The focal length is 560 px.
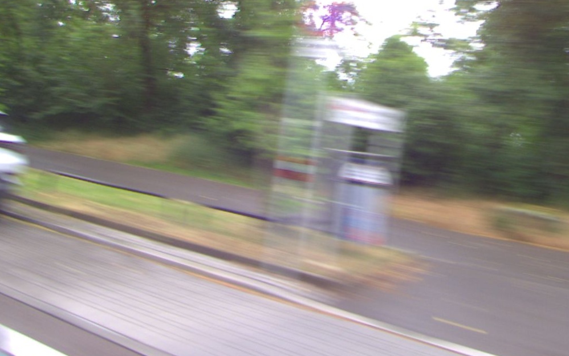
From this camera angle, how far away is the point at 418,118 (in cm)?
1226

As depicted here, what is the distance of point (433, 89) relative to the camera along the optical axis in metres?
12.4

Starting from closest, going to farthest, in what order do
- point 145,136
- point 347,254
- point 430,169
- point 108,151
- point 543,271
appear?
1. point 347,254
2. point 543,271
3. point 430,169
4. point 108,151
5. point 145,136

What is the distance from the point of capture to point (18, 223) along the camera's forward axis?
8.03 meters

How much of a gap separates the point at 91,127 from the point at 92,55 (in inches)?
146

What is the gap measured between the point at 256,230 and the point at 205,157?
8.01 metres

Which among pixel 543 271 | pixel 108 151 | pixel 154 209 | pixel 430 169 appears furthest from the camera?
pixel 108 151

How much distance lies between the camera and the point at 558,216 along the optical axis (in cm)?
1036

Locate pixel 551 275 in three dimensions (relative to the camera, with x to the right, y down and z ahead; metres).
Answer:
(3.77, 1.32, 7.83)

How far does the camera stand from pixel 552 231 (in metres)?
10.2

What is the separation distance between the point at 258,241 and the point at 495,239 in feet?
16.7

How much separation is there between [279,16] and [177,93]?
1249 cm

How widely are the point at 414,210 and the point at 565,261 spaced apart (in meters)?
3.61

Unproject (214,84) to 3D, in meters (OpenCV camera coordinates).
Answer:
(-2.37, -3.11, 19.35)

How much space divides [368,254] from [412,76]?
667 cm

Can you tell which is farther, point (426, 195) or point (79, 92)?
point (79, 92)

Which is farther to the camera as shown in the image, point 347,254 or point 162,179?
point 162,179

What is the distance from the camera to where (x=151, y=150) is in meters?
17.1

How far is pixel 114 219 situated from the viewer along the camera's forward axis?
808 cm

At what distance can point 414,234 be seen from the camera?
10.1 m

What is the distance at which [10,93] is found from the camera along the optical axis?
73.4ft

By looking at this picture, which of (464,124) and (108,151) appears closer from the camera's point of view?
(464,124)

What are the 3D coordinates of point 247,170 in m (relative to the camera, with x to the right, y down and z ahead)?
(-0.97, -0.19, 14.88)
